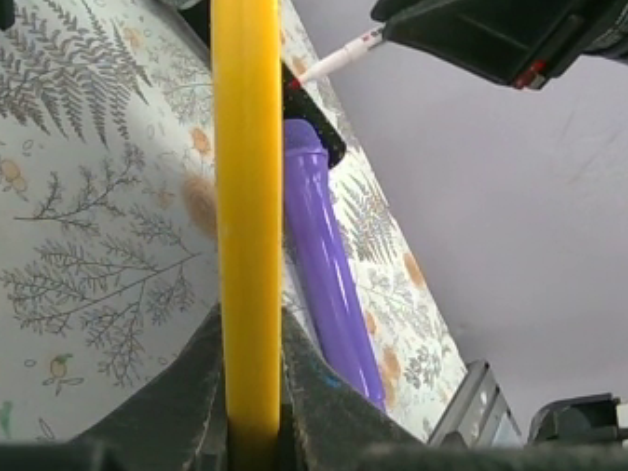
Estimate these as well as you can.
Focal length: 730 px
distance point x=84, y=198 to point x=379, y=274 (cm) = 36.9
range to point x=84, y=198 (cm) = 35.8
camera range to point x=446, y=218 (cm) = 82.5
point x=554, y=47 depth value (cm) = 39.2
front-most of point x=535, y=313, point x=110, y=269 = point x=110, y=269
